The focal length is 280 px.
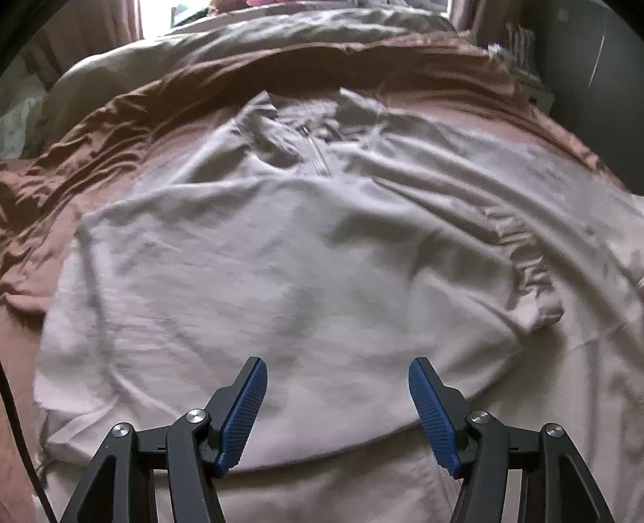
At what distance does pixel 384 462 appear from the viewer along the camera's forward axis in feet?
0.371

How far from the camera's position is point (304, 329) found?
16.3 centimetres

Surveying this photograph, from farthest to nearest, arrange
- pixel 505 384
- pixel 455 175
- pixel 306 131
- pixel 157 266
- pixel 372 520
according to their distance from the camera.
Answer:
pixel 306 131, pixel 455 175, pixel 157 266, pixel 505 384, pixel 372 520

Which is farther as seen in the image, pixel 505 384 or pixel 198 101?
pixel 198 101

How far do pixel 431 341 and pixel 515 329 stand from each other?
0.188ft

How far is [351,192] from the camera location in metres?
0.222

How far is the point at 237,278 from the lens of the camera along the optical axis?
189mm

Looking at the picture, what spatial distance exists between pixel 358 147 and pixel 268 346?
0.763 feet

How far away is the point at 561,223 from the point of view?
213 millimetres

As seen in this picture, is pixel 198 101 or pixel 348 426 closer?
pixel 348 426

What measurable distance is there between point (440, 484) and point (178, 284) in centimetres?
22.0

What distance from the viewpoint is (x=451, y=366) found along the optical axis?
0.461 ft

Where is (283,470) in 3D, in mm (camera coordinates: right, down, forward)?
(-22, 109, 113)

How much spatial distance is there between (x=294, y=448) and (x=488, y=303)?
14.9 cm

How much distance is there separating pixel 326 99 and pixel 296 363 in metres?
0.402

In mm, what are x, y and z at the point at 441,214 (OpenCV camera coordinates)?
(97, -40, 208)

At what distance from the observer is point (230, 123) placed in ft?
1.034

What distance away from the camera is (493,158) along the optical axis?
0.938ft

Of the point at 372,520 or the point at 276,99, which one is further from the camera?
the point at 276,99

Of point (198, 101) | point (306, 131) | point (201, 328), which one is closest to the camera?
point (201, 328)

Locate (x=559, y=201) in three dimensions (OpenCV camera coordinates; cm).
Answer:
(29.2, -8.6, 24.2)

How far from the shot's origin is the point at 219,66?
0.397 meters

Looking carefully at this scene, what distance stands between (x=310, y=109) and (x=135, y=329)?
0.353m
